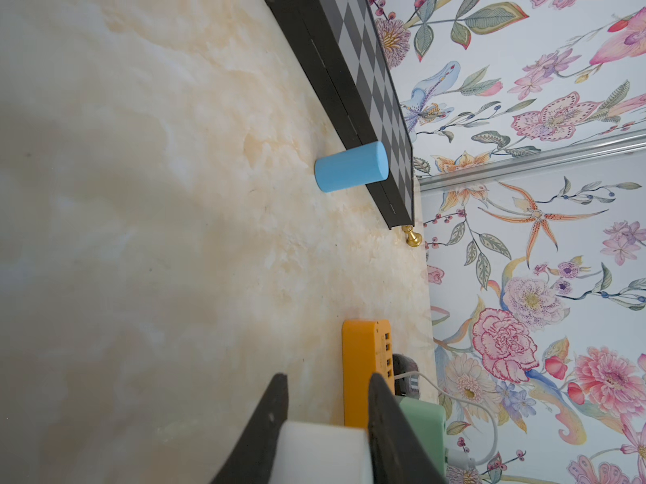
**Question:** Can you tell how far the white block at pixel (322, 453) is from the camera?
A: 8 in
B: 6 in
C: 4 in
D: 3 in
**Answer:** D: 3 in

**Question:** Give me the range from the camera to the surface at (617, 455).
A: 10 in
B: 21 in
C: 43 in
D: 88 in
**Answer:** B: 21 in

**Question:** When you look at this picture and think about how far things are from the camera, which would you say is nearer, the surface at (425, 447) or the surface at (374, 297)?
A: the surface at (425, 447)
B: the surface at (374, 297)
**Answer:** A: the surface at (425, 447)

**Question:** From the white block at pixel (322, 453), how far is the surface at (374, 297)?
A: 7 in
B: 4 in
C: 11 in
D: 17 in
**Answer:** C: 11 in

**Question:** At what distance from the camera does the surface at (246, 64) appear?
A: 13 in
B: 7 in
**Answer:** B: 7 in

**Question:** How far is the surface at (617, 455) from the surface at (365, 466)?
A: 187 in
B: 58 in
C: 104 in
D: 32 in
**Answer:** D: 32 in

